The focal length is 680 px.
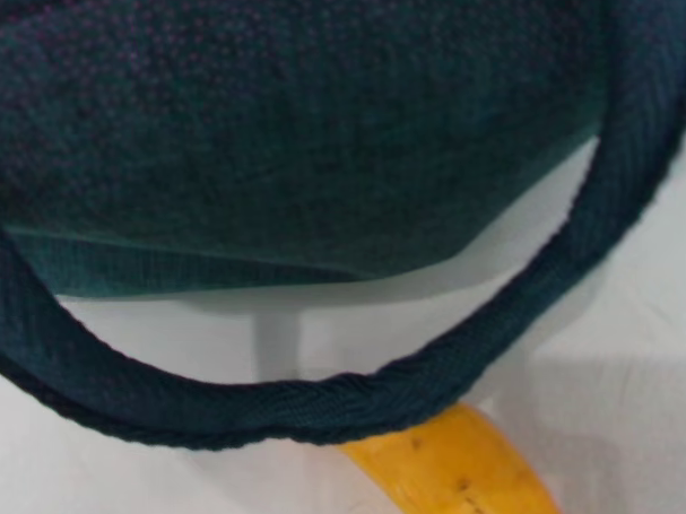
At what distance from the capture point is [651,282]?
25.6 centimetres

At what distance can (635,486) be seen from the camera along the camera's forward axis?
8.76 inches

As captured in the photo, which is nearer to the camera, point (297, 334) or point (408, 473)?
point (408, 473)

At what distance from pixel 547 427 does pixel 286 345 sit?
0.313 ft

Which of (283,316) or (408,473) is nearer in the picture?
(408,473)

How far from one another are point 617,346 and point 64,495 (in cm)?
19.5

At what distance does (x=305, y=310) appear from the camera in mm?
255

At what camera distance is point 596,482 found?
22.3cm

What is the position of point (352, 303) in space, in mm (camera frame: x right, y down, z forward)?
(3, 17, 256)

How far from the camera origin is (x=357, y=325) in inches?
9.91

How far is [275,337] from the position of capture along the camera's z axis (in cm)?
25.1

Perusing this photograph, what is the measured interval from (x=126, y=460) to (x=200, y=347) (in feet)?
0.15

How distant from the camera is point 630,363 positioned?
24.2 centimetres

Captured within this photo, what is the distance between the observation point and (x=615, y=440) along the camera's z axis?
22.9cm

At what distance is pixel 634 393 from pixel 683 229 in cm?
7.2

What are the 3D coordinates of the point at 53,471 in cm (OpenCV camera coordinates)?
(-9.6, 7.1, 23.0)

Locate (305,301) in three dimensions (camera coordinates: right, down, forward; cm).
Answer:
(-1.4, 1.7, 25.7)

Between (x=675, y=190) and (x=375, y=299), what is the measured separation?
12.9 centimetres

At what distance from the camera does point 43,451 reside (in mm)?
235
